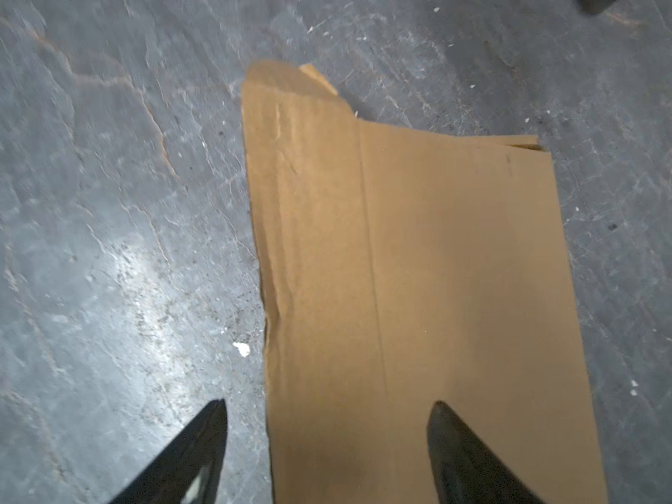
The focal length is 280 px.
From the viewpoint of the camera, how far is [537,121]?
263 millimetres

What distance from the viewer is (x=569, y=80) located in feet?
0.90

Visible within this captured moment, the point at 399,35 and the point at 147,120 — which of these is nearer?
the point at 147,120

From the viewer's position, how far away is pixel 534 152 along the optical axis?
0.851 feet

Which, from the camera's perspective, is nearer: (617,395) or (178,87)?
(178,87)

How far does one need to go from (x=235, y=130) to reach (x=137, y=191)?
0.08 meters

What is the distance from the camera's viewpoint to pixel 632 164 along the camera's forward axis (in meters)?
0.28

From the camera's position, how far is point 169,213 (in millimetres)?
205

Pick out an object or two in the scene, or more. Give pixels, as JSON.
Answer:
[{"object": "flat paper box", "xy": [424, 283]}]

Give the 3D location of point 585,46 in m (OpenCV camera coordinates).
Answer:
(0.238, -0.184, 0.280)

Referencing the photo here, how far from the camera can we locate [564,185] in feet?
0.86

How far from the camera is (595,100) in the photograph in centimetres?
27.6

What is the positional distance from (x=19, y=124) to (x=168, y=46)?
0.12 m

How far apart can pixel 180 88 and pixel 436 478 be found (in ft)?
0.88

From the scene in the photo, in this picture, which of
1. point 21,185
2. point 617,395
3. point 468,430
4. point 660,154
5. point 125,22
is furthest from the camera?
point 660,154

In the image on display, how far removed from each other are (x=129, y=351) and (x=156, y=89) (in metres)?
0.18

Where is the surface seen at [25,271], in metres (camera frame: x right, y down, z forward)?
(-0.212, 0.012, 0.186)

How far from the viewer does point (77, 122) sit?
0.20 metres
